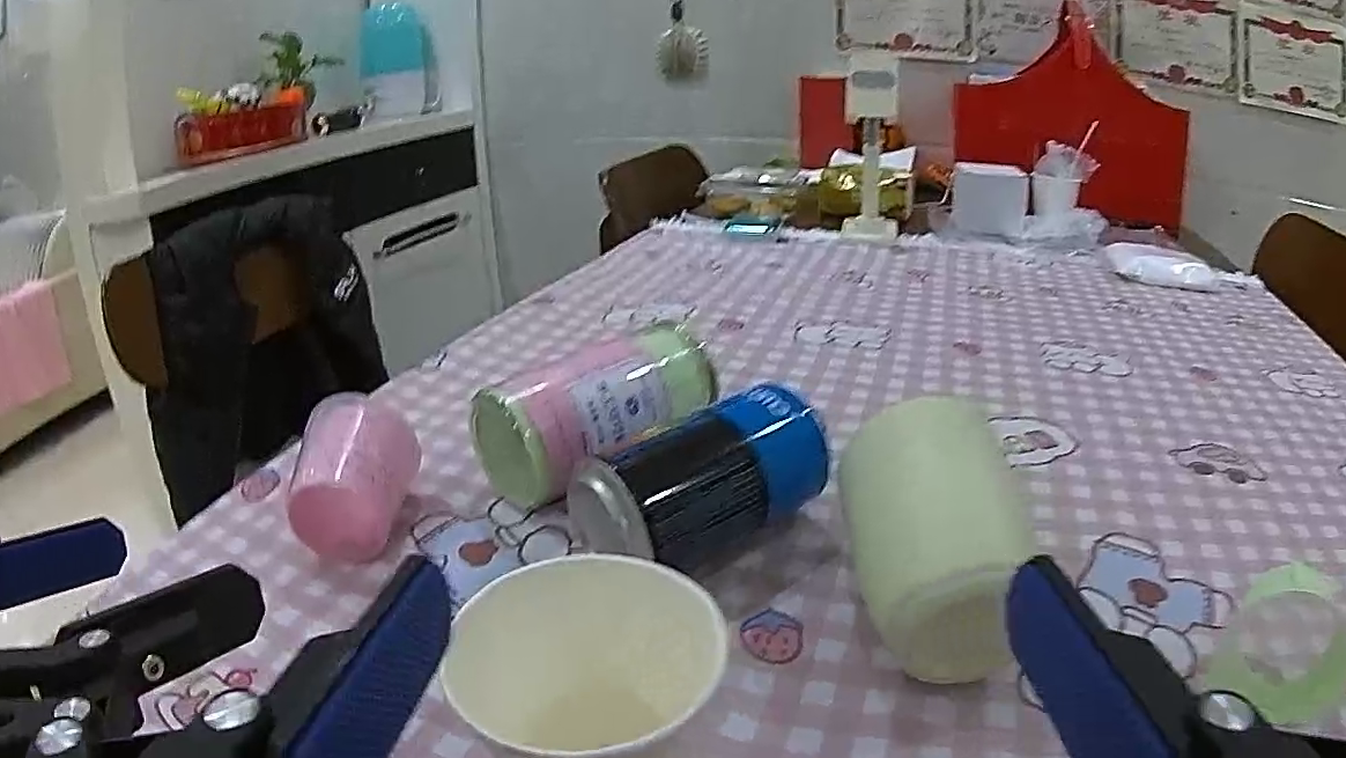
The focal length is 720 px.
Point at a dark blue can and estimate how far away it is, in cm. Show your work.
Location: (738, 465)
Edge pixels: (675, 426), (732, 550)
Size in pixels = sqrt((732 - 675)^2 + (550 - 426)^2) = 136 px
Real size: about 6.1 cm
Depth = focal length * real size / size in pixels = 720 * 6.1 / 136 = 32.3 cm
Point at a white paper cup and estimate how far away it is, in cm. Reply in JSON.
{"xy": [584, 669], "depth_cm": 20.2}
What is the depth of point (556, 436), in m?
0.342
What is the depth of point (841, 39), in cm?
125.9
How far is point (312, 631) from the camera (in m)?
0.269
